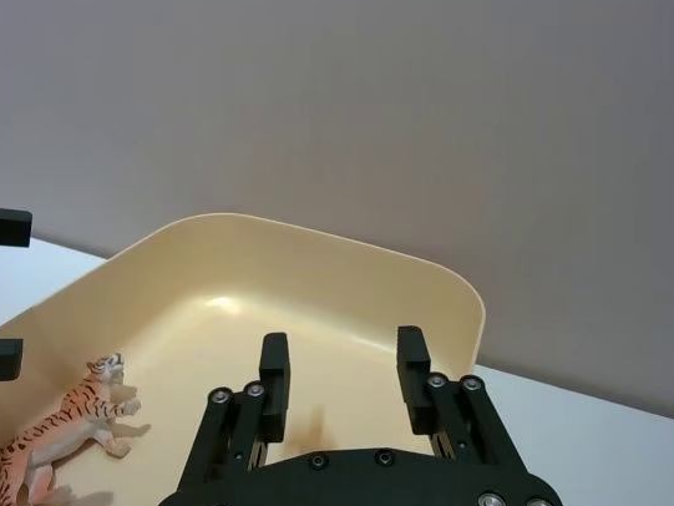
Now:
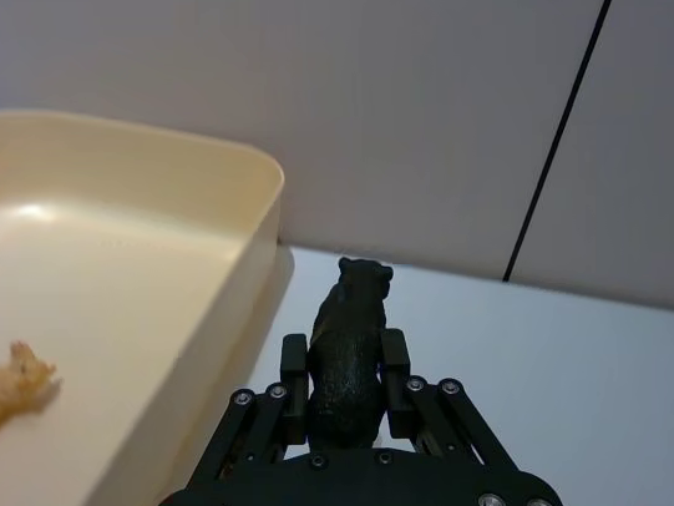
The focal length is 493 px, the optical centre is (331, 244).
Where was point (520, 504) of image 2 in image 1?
on the gripper
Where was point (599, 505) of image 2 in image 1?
out of view
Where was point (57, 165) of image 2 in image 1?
[247, 261]
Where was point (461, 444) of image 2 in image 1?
on the gripper
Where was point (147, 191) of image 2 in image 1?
[329, 294]
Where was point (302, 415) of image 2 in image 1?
on the gripper
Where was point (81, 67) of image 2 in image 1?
[283, 179]
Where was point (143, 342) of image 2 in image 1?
hidden
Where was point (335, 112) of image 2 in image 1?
[538, 240]
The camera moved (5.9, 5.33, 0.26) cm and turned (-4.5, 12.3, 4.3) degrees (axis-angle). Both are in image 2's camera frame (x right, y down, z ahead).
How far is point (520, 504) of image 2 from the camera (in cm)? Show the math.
Same point in image 1: it moves with the camera, so can't triangulate
Depth ~ 10.2 cm
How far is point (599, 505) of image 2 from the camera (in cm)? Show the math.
Same point in image 1: out of view, so can't triangulate
Depth ~ 24.0 cm
